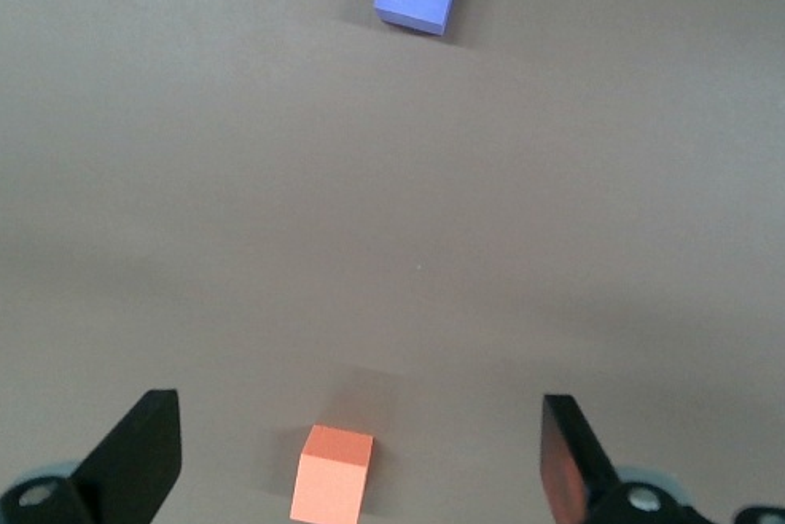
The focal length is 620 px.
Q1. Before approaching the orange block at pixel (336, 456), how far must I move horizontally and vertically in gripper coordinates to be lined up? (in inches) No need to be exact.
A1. The gripper should go 2in left and 9in down.

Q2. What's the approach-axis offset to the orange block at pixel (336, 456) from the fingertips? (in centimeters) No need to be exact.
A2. Estimated 37cm.

